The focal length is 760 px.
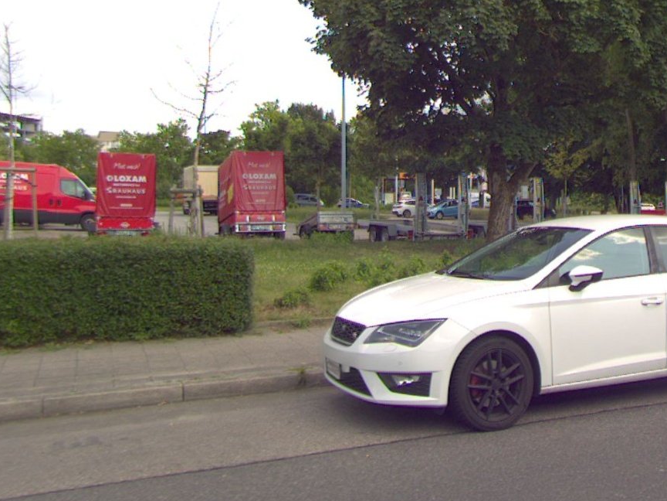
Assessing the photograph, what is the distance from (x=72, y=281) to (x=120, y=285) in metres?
0.45

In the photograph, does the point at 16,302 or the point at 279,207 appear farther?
the point at 279,207

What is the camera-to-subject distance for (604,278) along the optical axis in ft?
18.2

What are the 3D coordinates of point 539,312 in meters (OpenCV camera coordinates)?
(1.47, 0.43, 5.33)

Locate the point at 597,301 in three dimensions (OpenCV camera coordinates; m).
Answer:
(1.96, 0.37, 5.46)

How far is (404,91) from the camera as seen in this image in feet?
62.9

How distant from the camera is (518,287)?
17.3ft

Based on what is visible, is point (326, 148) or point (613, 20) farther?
point (326, 148)

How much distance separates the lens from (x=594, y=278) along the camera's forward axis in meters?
5.58

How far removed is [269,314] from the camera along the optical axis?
9.21 m

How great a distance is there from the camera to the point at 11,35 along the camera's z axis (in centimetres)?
1566

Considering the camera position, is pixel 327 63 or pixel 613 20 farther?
pixel 327 63

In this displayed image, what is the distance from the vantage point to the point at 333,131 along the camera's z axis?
43182 mm

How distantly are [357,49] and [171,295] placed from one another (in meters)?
11.8

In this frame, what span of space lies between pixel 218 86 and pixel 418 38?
5324 millimetres

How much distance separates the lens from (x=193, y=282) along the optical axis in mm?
8537

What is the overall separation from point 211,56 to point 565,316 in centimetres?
805

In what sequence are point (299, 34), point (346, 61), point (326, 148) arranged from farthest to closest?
point (326, 148) > point (299, 34) > point (346, 61)

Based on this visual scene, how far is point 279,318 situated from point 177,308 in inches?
46.3

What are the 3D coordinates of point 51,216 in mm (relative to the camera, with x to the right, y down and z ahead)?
(-10901, -1389, 32215)

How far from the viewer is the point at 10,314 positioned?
823 centimetres

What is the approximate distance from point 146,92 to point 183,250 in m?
4.59

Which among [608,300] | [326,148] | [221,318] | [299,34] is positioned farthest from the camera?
[326,148]
